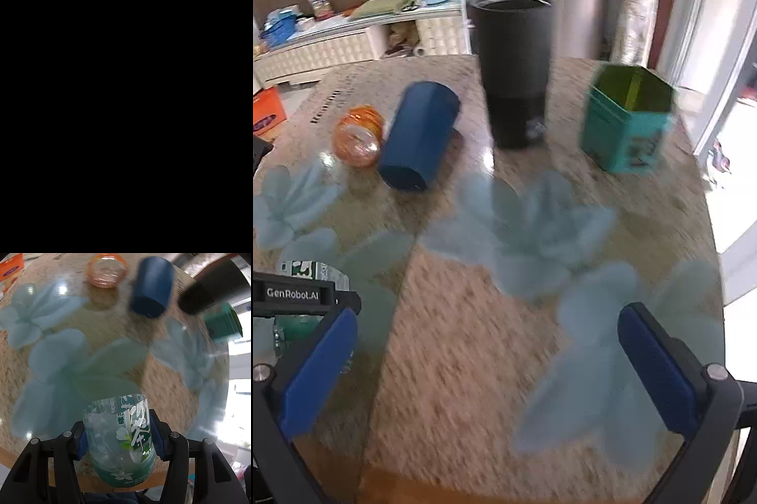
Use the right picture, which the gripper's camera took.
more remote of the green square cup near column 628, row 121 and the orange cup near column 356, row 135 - The orange cup.
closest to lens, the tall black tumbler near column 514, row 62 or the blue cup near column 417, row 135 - The tall black tumbler.
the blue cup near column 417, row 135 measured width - 0.07 metres.
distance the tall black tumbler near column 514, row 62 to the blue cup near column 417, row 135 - 0.12 metres.
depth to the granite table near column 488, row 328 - 0.26 metres.
